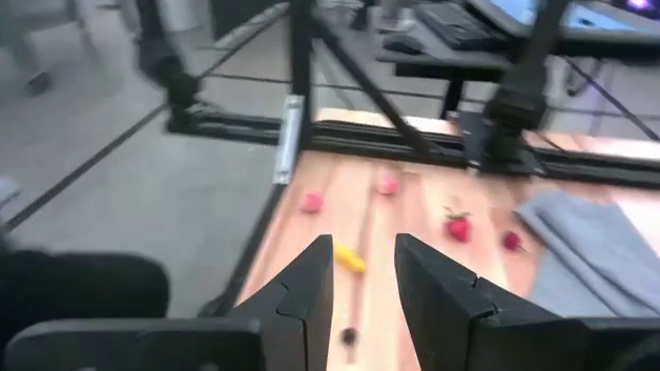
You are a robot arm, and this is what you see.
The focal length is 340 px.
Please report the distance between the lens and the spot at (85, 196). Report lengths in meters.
Roughly 1.79 m.

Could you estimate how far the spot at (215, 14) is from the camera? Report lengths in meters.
Roughly 3.68 m.

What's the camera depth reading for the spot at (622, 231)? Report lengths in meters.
Roughly 0.48 m.

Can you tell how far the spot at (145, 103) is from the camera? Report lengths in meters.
Roughly 2.65 m.

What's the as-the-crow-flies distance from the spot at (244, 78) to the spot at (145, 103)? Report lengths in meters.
Roughly 0.85 m.

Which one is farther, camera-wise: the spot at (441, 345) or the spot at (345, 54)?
The spot at (345, 54).

